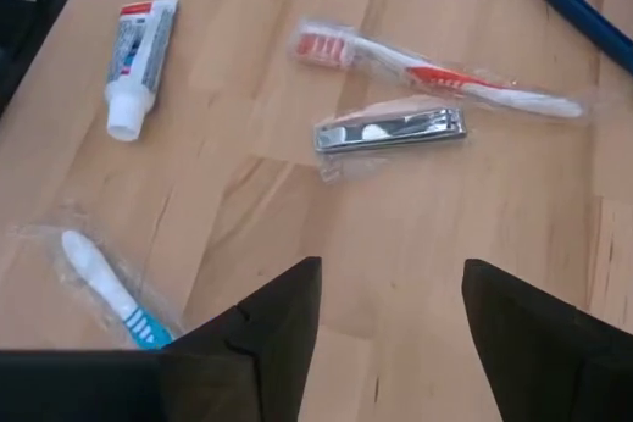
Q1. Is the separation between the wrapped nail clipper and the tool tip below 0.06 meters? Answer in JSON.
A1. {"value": false}

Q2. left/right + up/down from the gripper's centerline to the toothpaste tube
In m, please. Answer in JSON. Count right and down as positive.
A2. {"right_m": -0.13, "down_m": -0.05}

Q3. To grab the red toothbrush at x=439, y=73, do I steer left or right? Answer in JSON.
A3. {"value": "right"}

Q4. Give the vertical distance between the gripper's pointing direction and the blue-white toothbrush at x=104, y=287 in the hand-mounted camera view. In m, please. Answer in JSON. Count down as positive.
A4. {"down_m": 0.05}

